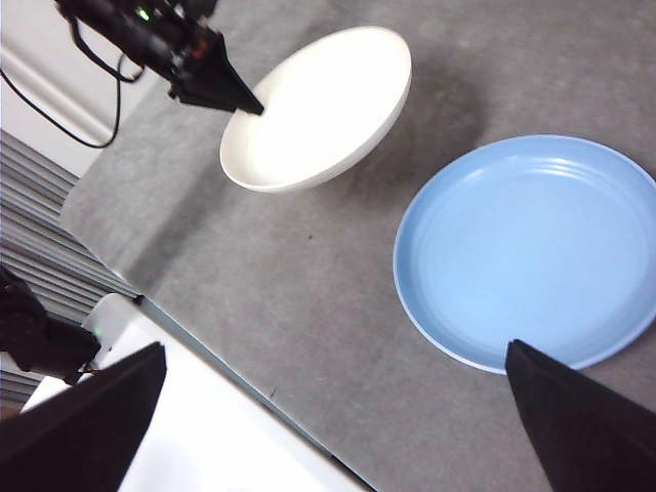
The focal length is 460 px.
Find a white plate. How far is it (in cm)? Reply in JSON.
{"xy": [333, 97], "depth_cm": 44.6}
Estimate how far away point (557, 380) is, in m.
0.098
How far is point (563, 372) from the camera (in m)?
0.101
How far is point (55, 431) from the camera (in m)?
0.082
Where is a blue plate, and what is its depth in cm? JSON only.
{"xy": [527, 241], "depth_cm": 36.7}
